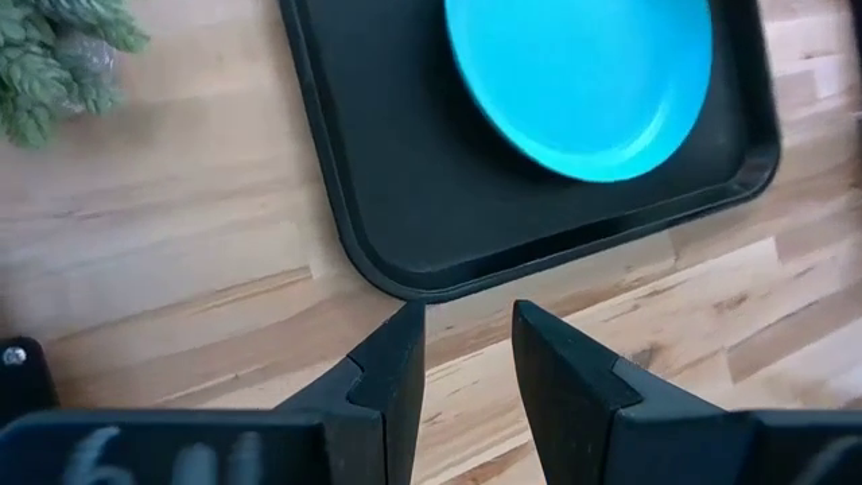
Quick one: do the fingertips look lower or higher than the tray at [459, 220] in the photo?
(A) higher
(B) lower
(B)
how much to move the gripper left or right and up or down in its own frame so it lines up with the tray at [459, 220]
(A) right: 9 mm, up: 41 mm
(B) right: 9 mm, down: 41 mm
(B)
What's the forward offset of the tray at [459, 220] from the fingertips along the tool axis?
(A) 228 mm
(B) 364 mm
(A)
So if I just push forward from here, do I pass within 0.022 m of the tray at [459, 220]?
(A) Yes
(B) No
(B)
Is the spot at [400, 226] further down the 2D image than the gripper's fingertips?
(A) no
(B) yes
(A)
